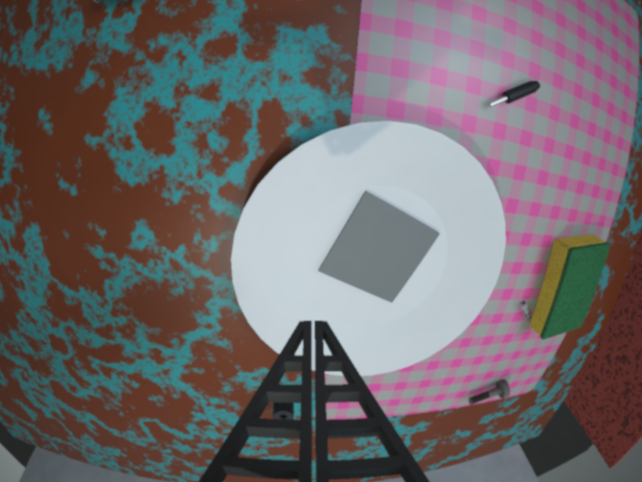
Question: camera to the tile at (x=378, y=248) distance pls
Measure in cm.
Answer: 23 cm

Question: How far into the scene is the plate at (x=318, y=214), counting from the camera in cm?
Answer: 22 cm

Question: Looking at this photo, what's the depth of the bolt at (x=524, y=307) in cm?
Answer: 27 cm

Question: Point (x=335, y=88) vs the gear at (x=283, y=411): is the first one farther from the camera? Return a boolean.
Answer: False

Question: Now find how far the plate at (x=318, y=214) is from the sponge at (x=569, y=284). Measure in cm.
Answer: 25 cm

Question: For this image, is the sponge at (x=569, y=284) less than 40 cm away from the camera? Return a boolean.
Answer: True

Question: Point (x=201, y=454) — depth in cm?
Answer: 35 cm

